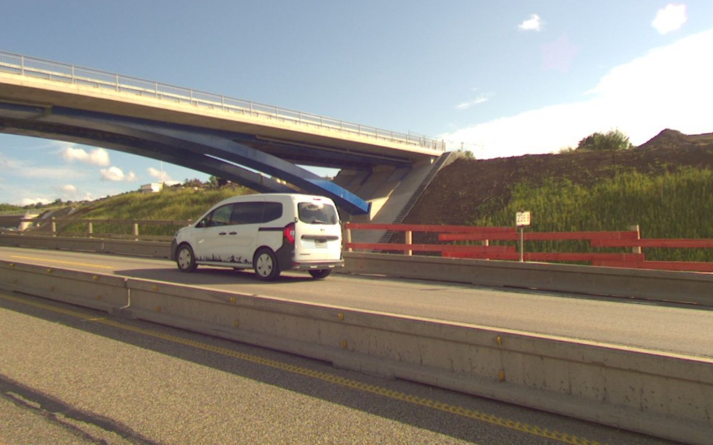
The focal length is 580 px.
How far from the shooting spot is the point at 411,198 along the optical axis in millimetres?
54461

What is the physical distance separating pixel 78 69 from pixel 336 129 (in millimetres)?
21456

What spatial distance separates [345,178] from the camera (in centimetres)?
6492

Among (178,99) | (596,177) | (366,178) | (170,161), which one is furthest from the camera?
(366,178)

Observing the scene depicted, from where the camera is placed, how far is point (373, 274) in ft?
34.4

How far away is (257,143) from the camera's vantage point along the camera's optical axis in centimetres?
4292

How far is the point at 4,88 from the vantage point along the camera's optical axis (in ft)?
88.9

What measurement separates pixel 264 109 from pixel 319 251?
31.0 m

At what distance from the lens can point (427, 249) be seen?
14.4 metres

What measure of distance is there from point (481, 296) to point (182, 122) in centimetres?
3019

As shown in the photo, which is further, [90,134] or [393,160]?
[393,160]

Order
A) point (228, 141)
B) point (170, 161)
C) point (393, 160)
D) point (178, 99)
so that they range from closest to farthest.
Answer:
point (178, 99)
point (228, 141)
point (170, 161)
point (393, 160)

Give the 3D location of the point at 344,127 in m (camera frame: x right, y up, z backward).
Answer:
(-0.99, 7.56, -47.48)

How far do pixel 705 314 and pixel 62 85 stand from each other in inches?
1164

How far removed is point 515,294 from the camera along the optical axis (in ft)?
35.0

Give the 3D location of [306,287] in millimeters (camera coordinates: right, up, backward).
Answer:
(-933, -1170, -10859)

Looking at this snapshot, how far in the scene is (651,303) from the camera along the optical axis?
9.75 meters

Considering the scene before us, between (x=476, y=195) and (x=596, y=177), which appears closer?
(x=596, y=177)

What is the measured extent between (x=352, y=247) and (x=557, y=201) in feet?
124

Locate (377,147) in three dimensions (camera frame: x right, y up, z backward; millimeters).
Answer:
(1803, 6388, -50824)

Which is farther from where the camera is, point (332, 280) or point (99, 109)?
point (99, 109)

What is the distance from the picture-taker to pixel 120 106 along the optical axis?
32.0 meters

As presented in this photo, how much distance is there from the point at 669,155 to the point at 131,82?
3876 centimetres
